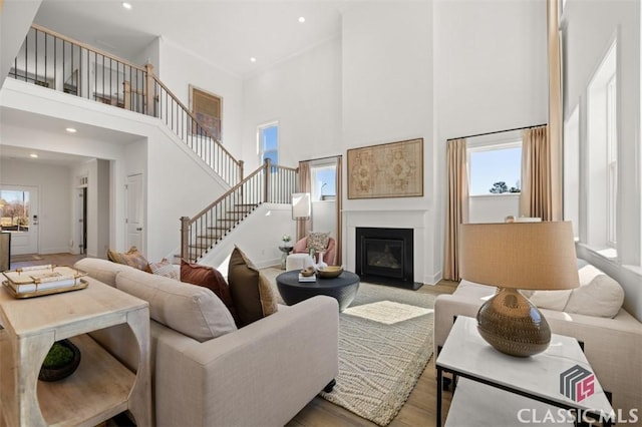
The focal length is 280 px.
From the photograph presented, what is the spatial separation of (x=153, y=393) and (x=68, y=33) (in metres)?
8.50

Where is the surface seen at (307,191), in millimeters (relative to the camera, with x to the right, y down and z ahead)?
(-322, -513, 6688)

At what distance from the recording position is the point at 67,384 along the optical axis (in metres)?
1.32

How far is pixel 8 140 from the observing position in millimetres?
4684

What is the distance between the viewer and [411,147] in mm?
4770

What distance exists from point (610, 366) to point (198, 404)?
196cm

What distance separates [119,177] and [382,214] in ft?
18.2

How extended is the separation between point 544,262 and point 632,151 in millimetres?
1233

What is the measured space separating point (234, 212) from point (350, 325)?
4.26 m

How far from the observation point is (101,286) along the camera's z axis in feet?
4.91

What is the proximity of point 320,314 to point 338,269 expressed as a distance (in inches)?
65.8

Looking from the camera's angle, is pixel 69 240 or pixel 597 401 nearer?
pixel 597 401

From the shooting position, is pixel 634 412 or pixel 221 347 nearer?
pixel 221 347

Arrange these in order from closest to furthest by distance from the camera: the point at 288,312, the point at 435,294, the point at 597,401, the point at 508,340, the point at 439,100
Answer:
the point at 597,401, the point at 508,340, the point at 288,312, the point at 435,294, the point at 439,100

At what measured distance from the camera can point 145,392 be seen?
1.23 m

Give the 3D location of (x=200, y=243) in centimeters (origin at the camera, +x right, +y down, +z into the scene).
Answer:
(-254, 62, 590)

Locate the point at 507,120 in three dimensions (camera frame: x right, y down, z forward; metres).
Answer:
(2.93, -1.46, 4.43)

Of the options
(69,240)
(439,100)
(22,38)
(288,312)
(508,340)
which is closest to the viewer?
(508,340)

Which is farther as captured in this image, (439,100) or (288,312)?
(439,100)

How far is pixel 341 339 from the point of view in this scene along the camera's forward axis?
2.58 m

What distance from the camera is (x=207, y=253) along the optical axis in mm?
5355

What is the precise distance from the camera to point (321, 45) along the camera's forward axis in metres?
6.61

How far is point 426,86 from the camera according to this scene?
4652mm
